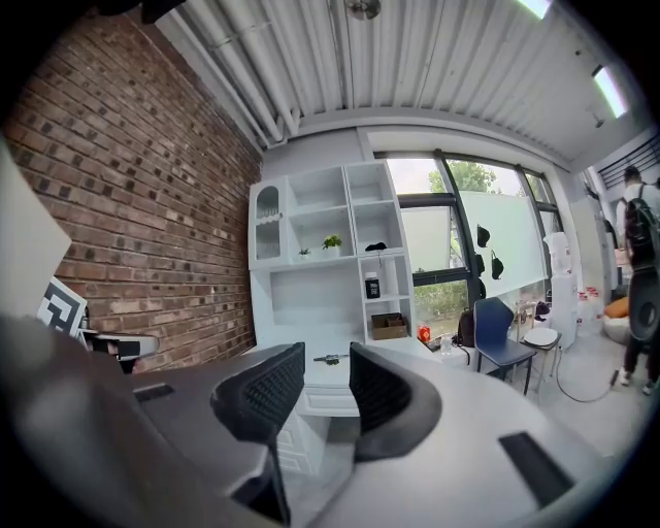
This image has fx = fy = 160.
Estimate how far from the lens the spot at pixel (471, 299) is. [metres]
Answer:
1.263 metres or so.
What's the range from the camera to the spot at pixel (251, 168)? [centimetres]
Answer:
Around 118.9 centimetres.
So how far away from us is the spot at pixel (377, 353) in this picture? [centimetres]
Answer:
Maybe 8.4 centimetres.
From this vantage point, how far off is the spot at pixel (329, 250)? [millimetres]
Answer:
899 millimetres.
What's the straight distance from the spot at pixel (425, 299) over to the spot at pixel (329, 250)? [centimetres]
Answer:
They're about 117.8 centimetres apart.
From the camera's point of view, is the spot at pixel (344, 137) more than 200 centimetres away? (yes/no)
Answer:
no
